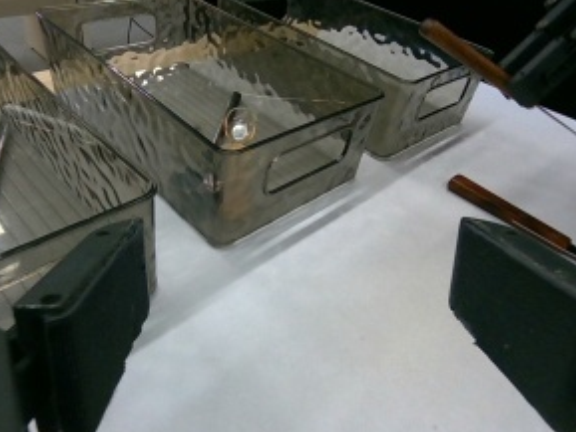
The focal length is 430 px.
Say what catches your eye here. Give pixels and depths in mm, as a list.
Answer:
- fork handle (507,212): 348 mm
- held knife (461,50): 275 mm

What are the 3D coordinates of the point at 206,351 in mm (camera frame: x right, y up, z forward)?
(-43, -72, 228)

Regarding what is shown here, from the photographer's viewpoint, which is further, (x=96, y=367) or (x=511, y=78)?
(x=511, y=78)

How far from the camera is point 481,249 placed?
91mm

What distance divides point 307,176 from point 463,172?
0.576ft

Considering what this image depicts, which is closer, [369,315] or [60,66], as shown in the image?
[369,315]

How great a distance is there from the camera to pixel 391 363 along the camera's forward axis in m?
0.240

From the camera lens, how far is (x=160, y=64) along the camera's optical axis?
0.464 m

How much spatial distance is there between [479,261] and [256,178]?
181mm

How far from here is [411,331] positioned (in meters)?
0.259

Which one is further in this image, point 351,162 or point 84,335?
point 351,162

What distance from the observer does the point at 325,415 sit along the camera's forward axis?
0.213 metres

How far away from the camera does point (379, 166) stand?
0.390 meters

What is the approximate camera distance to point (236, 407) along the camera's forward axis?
8.20 inches

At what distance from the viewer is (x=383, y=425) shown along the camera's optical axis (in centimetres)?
21.4

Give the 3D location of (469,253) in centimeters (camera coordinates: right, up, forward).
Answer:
(3.9, -0.8, 9.5)

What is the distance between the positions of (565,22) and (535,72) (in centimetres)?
5.3

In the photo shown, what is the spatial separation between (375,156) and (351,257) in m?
0.136
